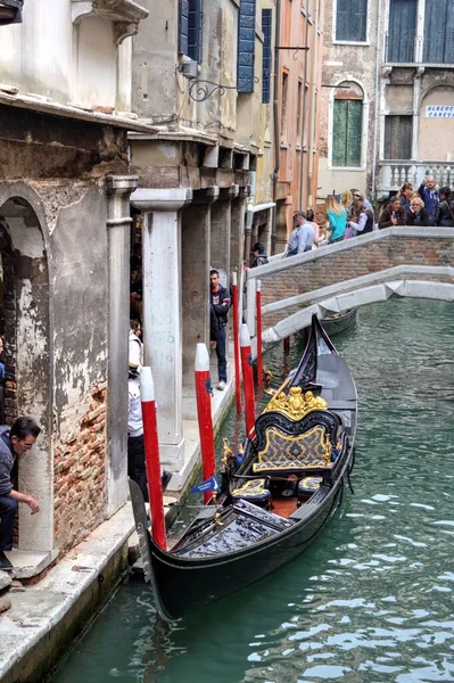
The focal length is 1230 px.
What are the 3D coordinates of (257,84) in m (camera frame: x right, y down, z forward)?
(0.30, -2.54, 12.17)

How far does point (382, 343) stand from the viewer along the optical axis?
14.3 metres

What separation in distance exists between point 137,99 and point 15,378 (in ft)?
8.42

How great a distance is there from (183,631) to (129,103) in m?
2.72

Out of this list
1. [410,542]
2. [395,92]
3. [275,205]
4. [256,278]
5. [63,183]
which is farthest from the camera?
[395,92]

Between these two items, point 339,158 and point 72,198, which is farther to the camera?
point 339,158

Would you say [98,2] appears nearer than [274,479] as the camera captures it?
Yes

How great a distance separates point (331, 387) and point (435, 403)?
1703 mm

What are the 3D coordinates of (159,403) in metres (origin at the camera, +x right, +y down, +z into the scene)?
(-0.41, 0.38, 7.45)

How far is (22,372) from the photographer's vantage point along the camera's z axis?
5.26 metres

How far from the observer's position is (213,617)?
18.9 ft

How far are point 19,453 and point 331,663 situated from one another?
5.33 ft

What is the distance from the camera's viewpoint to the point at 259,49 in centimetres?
1258

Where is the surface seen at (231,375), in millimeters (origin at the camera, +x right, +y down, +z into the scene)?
(41, 301, 11039)

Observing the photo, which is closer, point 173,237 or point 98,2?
point 98,2

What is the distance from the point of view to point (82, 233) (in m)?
5.58

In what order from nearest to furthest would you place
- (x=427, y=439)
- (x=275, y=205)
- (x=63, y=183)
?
(x=63, y=183) → (x=427, y=439) → (x=275, y=205)

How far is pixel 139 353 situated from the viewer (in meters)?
6.78

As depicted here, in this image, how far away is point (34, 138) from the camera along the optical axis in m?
4.91

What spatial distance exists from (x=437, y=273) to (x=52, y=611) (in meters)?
7.38

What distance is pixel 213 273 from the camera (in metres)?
9.80

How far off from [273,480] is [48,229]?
8.30 ft

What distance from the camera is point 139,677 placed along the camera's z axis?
16.8 feet
